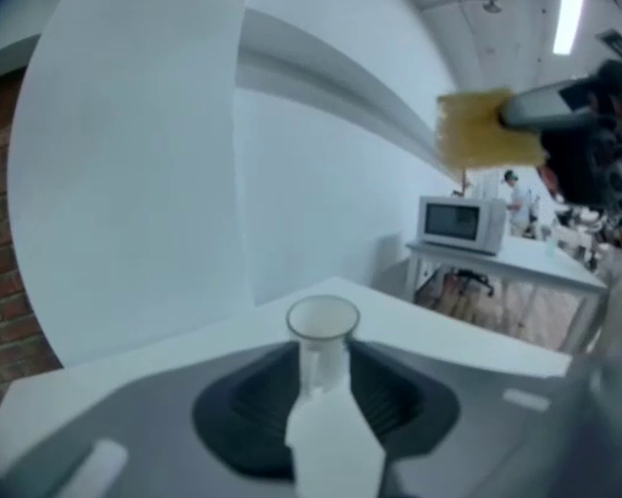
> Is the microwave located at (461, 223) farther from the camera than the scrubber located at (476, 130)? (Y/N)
Y.
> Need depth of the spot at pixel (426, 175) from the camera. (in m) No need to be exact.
1.38m.
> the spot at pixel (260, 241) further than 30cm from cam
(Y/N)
Y.
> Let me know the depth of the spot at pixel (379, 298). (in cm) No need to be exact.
40cm.
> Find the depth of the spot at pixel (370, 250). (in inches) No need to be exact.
38in.
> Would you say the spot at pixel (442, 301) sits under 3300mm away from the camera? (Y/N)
Y.
